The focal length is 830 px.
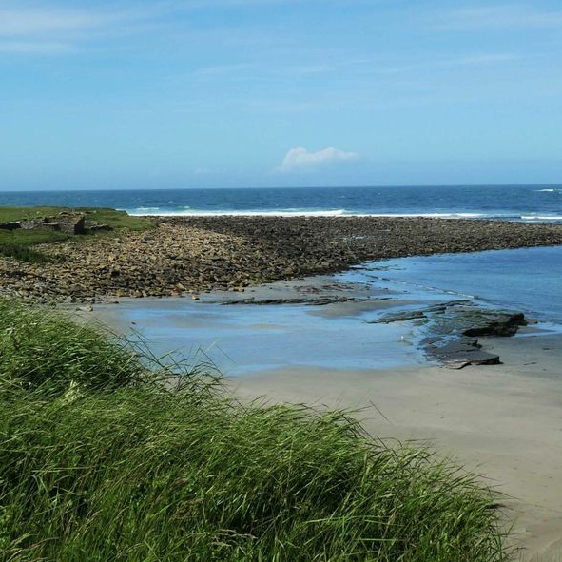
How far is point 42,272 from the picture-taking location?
2170cm

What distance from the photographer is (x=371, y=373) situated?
12.8 meters

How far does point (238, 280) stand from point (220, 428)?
19.3 meters

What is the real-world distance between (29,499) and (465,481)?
2.80 metres

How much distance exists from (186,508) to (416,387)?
7529 millimetres

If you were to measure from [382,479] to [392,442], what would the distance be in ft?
10.8

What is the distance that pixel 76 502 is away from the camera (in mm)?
4885

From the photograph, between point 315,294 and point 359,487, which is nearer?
point 359,487

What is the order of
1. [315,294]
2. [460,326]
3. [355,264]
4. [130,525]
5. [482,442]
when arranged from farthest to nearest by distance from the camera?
[355,264], [315,294], [460,326], [482,442], [130,525]

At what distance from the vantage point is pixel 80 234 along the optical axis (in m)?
31.9

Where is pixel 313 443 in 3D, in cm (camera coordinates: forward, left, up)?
(537, -21, -104)

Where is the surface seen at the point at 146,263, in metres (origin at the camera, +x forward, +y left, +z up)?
(25.55, 4.12, 0.53)

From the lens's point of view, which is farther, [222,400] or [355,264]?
[355,264]

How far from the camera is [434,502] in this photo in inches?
204

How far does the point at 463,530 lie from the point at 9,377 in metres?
3.73

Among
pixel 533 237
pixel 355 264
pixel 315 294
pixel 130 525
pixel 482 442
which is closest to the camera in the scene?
pixel 130 525

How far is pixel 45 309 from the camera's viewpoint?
32.6 ft

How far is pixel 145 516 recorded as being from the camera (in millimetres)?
4549

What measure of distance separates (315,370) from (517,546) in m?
6.69

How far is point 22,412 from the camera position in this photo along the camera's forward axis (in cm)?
560

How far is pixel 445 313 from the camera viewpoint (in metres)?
19.2

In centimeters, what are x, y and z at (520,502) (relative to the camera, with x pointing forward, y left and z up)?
(722, -206, -190)

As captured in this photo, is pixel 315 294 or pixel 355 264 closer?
pixel 315 294
